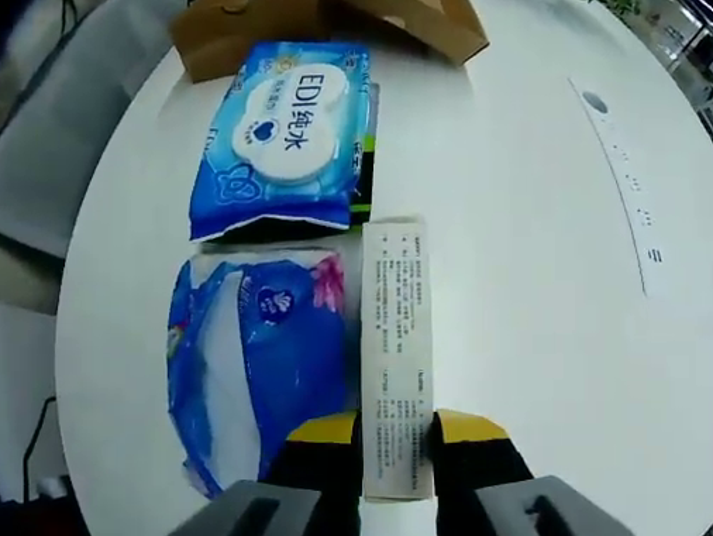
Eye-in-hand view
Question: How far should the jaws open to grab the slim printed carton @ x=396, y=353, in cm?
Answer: Around 2.7 centimeters, I'd say.

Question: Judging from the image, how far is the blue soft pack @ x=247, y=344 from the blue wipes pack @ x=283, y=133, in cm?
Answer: I get 13.4 centimeters.

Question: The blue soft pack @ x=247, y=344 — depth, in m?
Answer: Its depth is about 0.106 meters.

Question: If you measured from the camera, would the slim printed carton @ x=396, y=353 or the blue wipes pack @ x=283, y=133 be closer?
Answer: I'd say the slim printed carton.

